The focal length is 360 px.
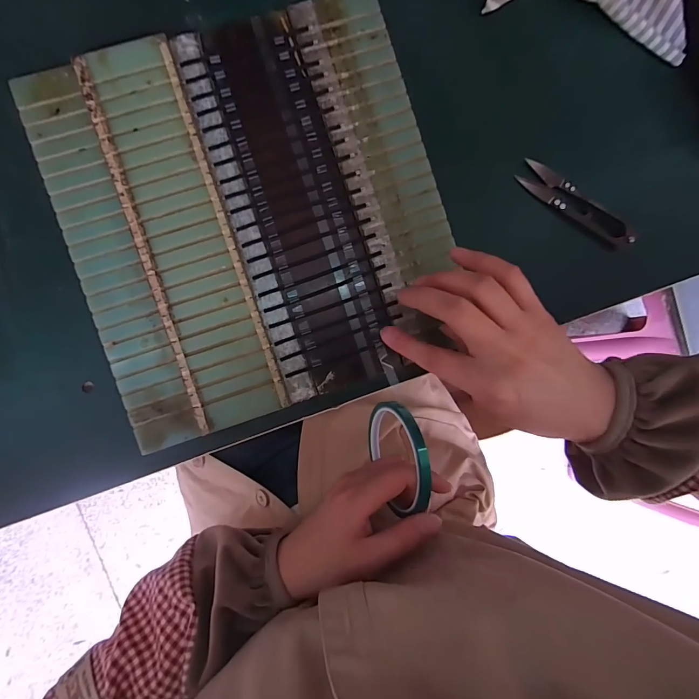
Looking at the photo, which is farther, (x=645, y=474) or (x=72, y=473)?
(x=72, y=473)

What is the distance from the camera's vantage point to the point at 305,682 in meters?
0.176

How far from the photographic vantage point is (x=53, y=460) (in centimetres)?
25.3

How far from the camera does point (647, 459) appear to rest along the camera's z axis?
20.9cm

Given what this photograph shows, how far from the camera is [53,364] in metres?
0.255

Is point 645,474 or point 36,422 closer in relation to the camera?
point 645,474

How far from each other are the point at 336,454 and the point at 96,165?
318 mm

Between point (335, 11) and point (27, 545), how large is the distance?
1317mm

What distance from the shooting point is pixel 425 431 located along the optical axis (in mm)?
419

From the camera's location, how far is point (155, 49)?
0.807 ft

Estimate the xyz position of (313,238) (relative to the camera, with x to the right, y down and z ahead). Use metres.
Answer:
(-0.026, -0.081, 0.261)

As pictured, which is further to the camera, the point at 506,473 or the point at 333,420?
the point at 506,473

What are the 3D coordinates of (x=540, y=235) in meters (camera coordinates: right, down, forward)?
(0.185, -0.110, 0.348)

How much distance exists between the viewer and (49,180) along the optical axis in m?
0.247

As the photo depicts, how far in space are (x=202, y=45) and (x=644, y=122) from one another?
35.6 centimetres

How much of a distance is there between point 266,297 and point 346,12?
0.214 meters

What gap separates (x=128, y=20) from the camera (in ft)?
0.858

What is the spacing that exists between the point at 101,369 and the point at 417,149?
10.98 inches

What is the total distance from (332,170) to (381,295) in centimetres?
9.7

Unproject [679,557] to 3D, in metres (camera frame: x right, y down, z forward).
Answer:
(1.028, 0.647, 1.118)

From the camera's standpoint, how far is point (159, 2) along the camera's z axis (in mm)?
258

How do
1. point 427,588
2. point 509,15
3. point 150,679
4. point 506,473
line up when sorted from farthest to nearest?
1. point 506,473
2. point 509,15
3. point 150,679
4. point 427,588

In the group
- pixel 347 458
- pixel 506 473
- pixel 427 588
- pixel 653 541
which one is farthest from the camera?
pixel 506 473
